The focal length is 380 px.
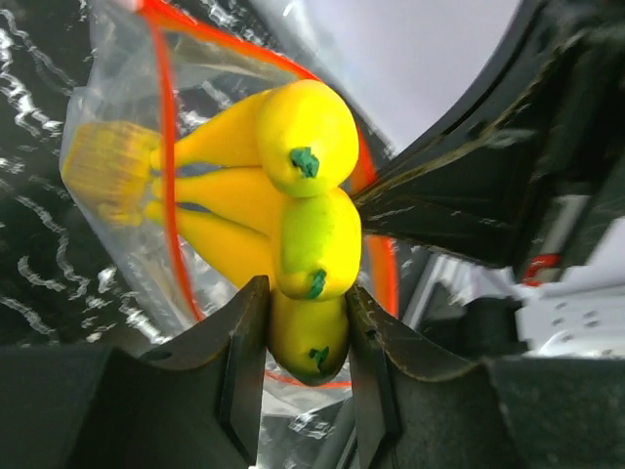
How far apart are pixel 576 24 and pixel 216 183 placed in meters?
0.14

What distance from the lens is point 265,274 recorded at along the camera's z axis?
0.15 meters

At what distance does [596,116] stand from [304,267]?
0.10 metres

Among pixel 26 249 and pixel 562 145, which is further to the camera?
pixel 26 249

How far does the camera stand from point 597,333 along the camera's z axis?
380 mm

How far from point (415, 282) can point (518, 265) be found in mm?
434

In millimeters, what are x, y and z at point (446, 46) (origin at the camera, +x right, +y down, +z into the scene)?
(199, -288, 567)

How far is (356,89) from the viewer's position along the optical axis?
639mm

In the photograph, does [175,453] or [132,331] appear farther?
[132,331]

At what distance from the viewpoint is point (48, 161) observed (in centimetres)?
35.0

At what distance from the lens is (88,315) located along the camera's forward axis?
0.33 meters

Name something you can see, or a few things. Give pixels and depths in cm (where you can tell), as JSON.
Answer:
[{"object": "red-orange zipper strip", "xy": [167, 187], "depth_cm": 19.0}, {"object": "clear zip-top bag", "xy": [108, 117]}]

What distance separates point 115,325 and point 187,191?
0.22m

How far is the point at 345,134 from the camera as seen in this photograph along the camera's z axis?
0.349 ft

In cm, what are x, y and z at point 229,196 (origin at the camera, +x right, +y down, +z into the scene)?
(-3.6, -1.7, 16.2)

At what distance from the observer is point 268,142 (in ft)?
0.34

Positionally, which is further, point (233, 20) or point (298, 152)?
point (233, 20)

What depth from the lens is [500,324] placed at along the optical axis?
440 millimetres
